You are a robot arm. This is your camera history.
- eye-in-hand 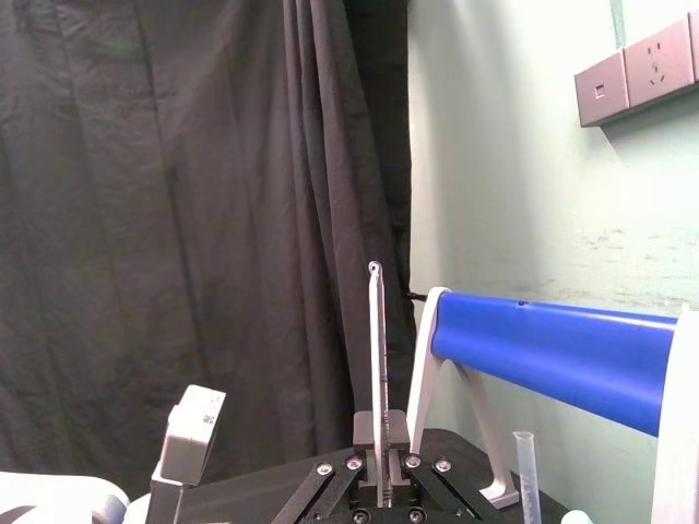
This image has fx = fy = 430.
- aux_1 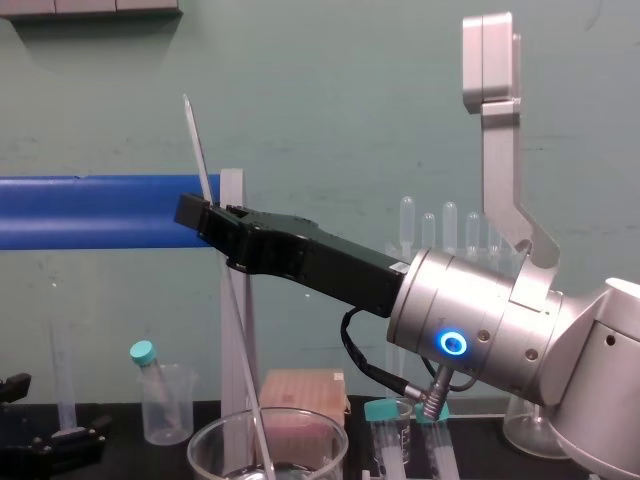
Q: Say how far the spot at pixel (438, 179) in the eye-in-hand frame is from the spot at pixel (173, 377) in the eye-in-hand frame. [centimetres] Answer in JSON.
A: {"answer_cm": 88.4}
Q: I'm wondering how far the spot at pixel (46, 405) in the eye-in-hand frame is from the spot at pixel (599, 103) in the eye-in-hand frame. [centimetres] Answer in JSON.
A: {"answer_cm": 137.0}
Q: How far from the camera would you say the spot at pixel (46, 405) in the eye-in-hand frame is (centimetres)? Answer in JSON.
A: {"answer_cm": 108.1}
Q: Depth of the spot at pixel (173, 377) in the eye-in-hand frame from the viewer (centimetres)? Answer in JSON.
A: {"answer_cm": 111.6}
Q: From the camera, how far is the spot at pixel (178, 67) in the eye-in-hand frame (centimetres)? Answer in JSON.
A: {"answer_cm": 110.1}
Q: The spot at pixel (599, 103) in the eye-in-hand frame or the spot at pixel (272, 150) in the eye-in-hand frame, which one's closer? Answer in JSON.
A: {"answer": "spot at pixel (599, 103) in the eye-in-hand frame"}
